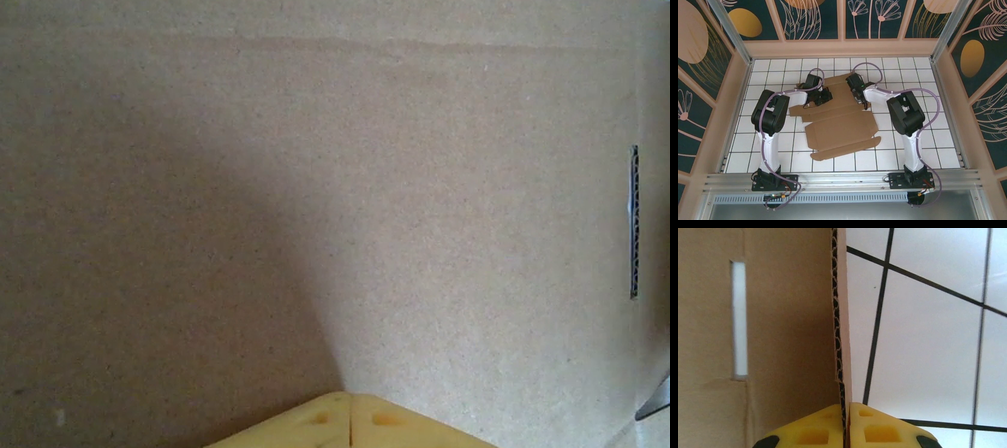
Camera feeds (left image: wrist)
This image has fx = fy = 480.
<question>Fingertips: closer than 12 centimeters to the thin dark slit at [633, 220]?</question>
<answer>No</answer>
